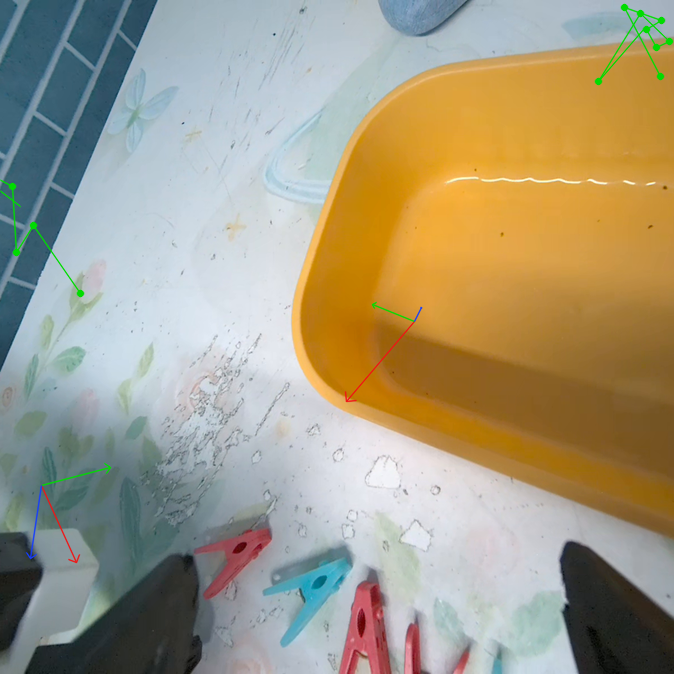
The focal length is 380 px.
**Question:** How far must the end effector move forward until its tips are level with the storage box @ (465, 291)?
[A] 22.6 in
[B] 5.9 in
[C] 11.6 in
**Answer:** B

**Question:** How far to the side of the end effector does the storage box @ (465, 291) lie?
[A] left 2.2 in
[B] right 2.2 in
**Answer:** B

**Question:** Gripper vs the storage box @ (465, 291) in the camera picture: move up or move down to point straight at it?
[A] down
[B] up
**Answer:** B

